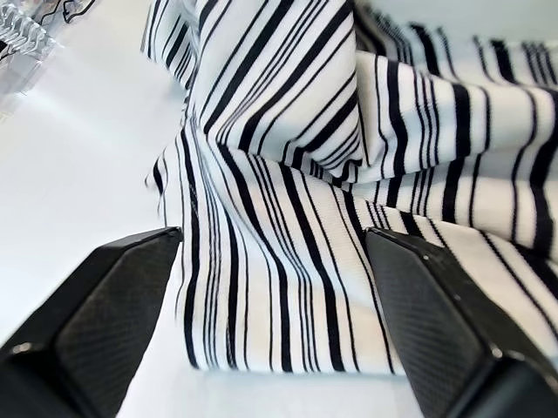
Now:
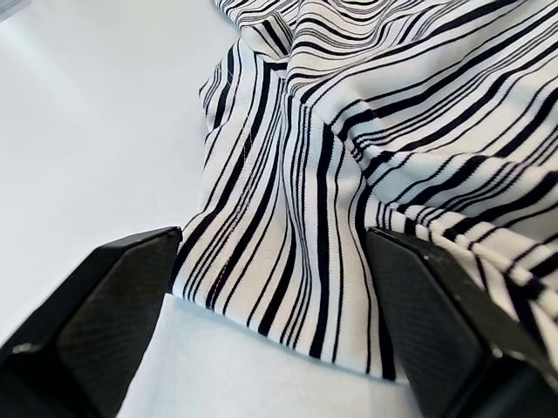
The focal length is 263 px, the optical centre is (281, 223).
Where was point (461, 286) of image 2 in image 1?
on the gripper
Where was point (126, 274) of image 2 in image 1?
on the gripper
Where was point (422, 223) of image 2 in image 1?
on the gripper
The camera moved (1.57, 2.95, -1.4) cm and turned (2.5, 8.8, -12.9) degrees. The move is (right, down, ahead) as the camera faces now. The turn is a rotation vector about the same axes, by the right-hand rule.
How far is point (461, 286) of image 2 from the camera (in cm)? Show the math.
Match in image 1: it moves with the camera, so can't triangulate
Depth ≈ 5.9 cm
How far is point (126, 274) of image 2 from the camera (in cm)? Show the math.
Match in image 1: it moves with the camera, so can't triangulate
Depth ≈ 6.8 cm
